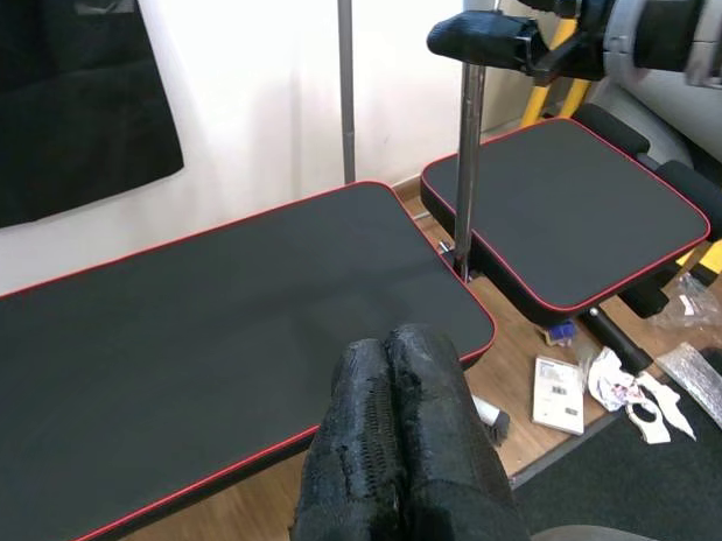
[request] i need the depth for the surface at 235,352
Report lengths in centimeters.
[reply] Estimated at 43.8 centimeters.
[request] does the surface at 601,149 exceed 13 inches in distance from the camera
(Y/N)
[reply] Y.
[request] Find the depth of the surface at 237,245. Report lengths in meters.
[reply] Depth: 0.516 meters.
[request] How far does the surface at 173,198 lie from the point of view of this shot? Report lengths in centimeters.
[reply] Around 81.4 centimeters.
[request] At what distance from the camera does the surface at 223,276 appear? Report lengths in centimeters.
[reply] I'd say 48.9 centimeters.
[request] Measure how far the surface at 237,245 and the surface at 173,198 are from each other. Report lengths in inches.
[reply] Best guess: 14.4 inches.
